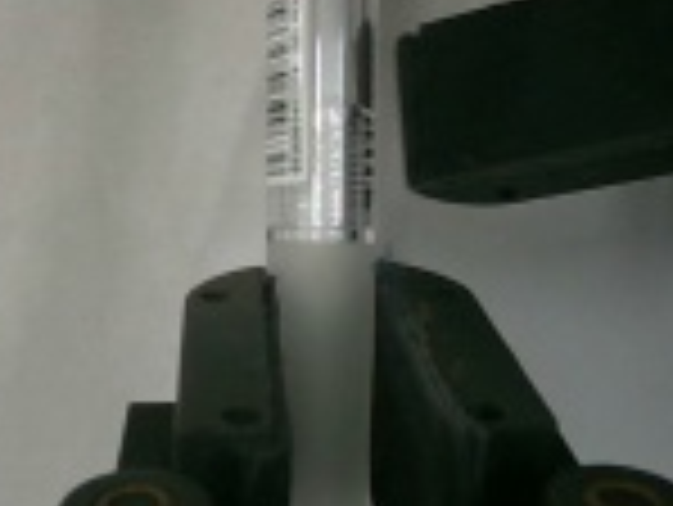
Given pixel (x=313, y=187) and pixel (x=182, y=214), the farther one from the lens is pixel (x=182, y=214).
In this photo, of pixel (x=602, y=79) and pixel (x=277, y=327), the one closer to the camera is pixel (x=277, y=327).
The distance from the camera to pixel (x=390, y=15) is 15.8 cm.
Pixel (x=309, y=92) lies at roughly 9.2 cm from the camera.
